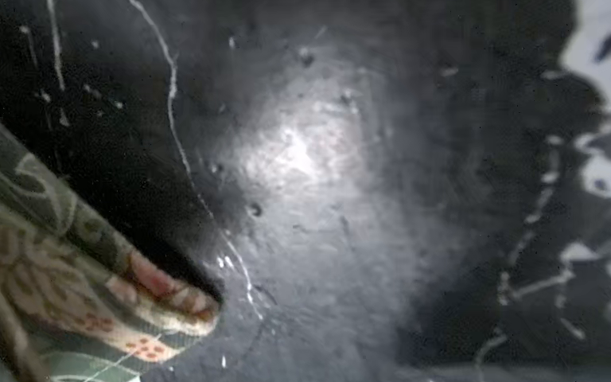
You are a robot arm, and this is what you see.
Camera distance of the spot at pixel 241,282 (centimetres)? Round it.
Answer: 11 cm.
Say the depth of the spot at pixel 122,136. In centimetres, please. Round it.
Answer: 10 cm.
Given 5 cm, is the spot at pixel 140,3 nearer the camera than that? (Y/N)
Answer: N.
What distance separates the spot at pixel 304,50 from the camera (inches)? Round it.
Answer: 3 in.
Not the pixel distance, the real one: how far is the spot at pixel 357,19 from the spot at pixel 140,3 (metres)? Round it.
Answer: 0.03 m.
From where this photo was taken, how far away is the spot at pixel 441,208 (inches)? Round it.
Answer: 4 in.
